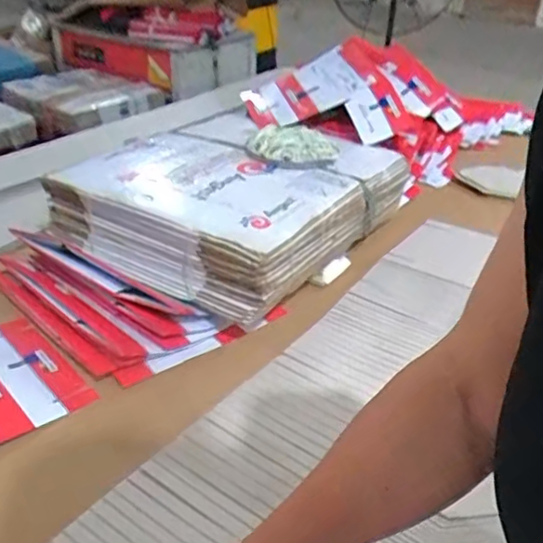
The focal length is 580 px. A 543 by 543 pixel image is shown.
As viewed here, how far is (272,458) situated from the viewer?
68.2 centimetres

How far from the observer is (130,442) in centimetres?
72.6

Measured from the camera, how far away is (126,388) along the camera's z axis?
30.18 inches

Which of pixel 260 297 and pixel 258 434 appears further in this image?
pixel 260 297

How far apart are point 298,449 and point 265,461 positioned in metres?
0.044

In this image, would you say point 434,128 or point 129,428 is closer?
point 129,428

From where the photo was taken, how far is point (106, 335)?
820 millimetres

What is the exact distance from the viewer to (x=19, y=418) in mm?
715

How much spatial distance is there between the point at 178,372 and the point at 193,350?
45mm

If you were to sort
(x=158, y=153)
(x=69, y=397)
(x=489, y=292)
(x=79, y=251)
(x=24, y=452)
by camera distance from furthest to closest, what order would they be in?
(x=158, y=153)
(x=79, y=251)
(x=69, y=397)
(x=24, y=452)
(x=489, y=292)

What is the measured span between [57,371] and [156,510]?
0.279 metres

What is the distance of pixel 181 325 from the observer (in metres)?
0.839

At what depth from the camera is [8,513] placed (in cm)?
66.3

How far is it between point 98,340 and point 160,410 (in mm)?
140

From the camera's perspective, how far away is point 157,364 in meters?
0.798

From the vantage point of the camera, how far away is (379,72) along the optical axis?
1.248 metres

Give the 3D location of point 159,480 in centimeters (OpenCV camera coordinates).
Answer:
(-12.4, 23.1, 64.2)

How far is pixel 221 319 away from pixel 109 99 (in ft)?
6.742

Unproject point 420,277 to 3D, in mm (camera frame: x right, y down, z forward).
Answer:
(259, 10, 1003)

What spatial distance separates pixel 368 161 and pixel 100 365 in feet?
1.939

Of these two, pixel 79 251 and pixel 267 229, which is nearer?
pixel 267 229

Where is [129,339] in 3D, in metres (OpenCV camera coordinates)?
(-0.199, 0.096, 0.811)

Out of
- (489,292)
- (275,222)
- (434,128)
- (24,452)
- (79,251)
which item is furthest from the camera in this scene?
(434,128)
